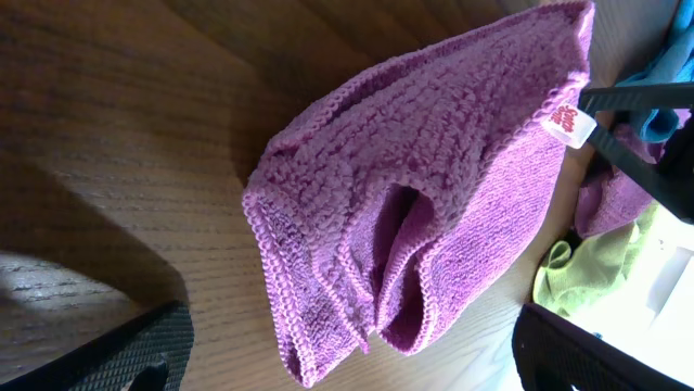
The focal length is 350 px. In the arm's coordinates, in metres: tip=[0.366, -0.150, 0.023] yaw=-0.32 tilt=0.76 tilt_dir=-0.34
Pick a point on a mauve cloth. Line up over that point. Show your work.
Mauve cloth: pixel (360, 265)
Going straight down, the gripper lands at: (312, 293)
Offset right in the image: about 0.016 m
Offset up in the image: about 0.004 m
Image right, in the arm's axes = (cos(yaw), sin(yaw)) = (cos(-0.32), sin(-0.32)) = (0.949, -0.315)
Image up, in the arm's axes = (-sin(yaw), cos(yaw)) = (0.315, 0.949)
Move = offset right * image right + offset up * image up = 0.016 * (0.949, -0.315) + 0.004 * (0.315, 0.949) = (0.016, -0.001) m
Target = tip + move = (0.366, -0.150) + (0.016, -0.001) = (0.382, -0.151) m
Length of the move = sqrt(0.016^2 + (-0.001)^2) = 0.016 m
Lined up already (within 0.02 m)? 0.016 < 0.02, so yes
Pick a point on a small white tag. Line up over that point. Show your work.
Small white tag: pixel (569, 124)
Going straight down, the gripper lands at: (312, 293)
Offset right in the image: about 0.083 m
Offset up in the image: about 0.043 m
Image right, in the arm's axes = (cos(yaw), sin(yaw)) = (cos(-0.32), sin(-0.32)) = (0.949, -0.315)
Image up, in the arm's axes = (-sin(yaw), cos(yaw)) = (0.315, 0.949)
Move = offset right * image right + offset up * image up = 0.083 * (0.949, -0.315) + 0.043 * (0.315, 0.949) = (0.092, 0.015) m
Target = tip + move = (0.366, -0.150) + (0.092, 0.015) = (0.458, -0.135) m
Length of the move = sqrt(0.092^2 + 0.015^2) = 0.093 m
Lined up already (within 0.02 m)? 0.093 >= 0.02, so no
